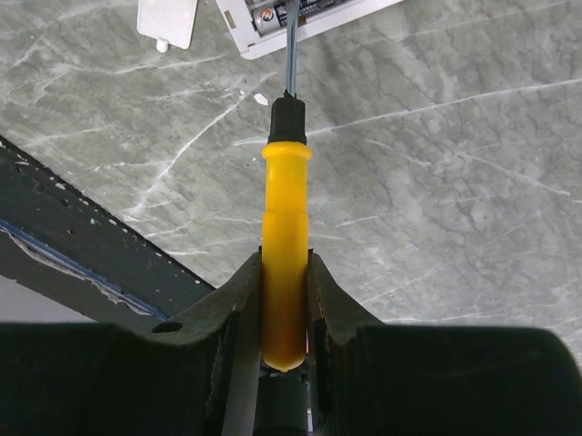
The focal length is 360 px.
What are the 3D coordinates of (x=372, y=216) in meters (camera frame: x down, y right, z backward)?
(0.000, 0.052, -0.249)

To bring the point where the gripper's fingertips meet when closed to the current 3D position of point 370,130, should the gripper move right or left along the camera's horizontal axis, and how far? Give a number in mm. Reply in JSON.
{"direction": "right", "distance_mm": 47}

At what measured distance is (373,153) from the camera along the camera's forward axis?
0.214 m

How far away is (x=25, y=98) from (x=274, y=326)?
0.588 feet

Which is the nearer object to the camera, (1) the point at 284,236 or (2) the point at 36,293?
(1) the point at 284,236

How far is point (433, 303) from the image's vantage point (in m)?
0.326

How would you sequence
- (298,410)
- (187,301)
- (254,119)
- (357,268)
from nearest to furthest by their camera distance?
1. (254,119)
2. (357,268)
3. (187,301)
4. (298,410)

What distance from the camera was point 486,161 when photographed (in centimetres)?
22.0

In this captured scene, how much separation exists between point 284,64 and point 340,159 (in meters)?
0.066

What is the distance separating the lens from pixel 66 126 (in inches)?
7.76

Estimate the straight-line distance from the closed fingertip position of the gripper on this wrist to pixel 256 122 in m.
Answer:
0.088

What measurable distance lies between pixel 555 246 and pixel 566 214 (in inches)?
1.39

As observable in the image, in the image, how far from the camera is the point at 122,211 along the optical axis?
0.789 feet

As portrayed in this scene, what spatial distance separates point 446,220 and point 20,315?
0.372 m

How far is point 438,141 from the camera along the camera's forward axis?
20.9cm

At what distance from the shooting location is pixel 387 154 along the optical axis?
21.5cm

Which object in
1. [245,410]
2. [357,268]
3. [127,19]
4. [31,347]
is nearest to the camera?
[31,347]

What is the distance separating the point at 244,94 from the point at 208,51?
26mm

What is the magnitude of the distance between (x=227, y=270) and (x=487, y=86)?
21.6 cm

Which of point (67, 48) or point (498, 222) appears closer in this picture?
point (67, 48)

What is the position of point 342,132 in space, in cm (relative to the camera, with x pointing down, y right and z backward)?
(-4.8, 2.5, -20.4)

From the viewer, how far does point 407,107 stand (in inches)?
7.65

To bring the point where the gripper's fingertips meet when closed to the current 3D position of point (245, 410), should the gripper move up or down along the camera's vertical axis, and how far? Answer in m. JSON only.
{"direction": "down", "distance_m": 0.040}

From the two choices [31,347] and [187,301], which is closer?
[31,347]

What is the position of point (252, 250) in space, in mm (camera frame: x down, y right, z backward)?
(26, -34, -270)

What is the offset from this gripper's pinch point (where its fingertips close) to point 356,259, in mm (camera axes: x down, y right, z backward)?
(15, 51, -131)

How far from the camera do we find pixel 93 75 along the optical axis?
17.8 cm
